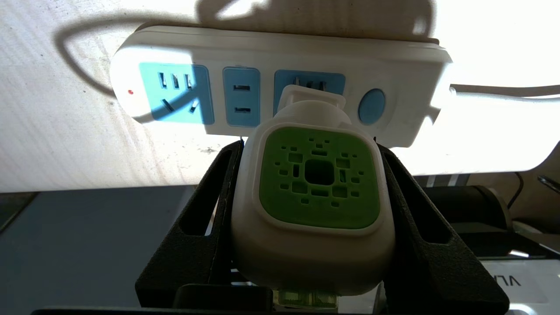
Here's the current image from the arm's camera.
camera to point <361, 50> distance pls The depth is 143 millimetres.
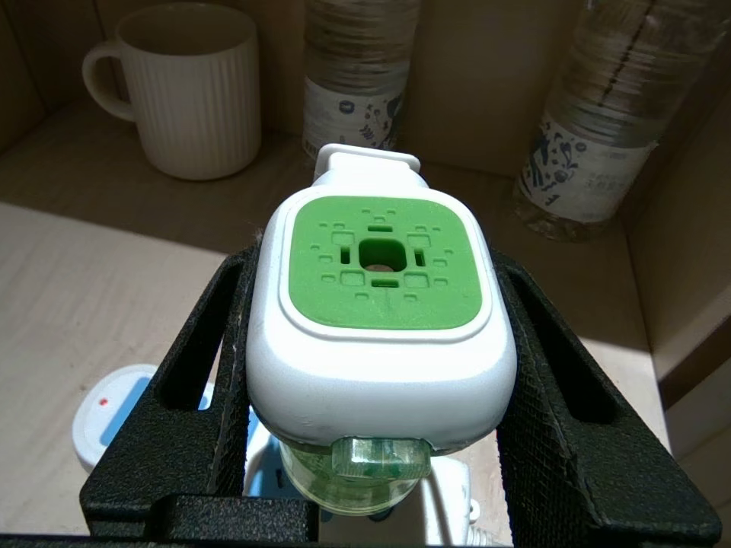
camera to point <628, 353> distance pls The depth is 292 millimetres.
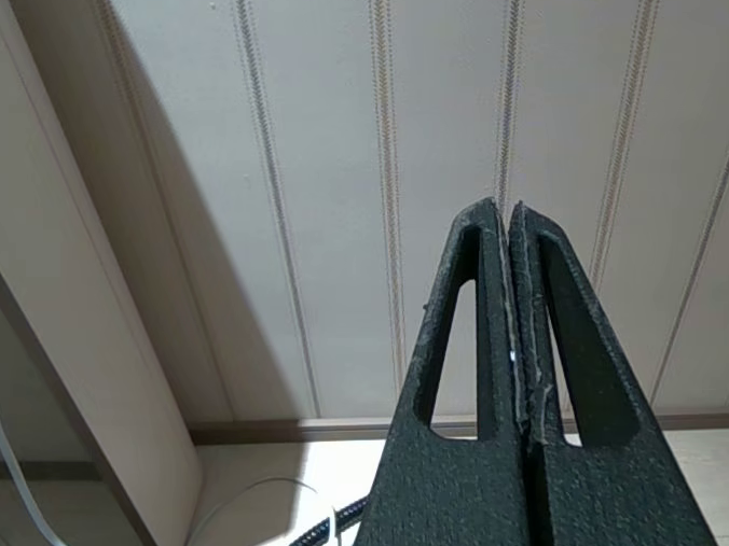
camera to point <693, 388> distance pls The depth is 826 millimetres.
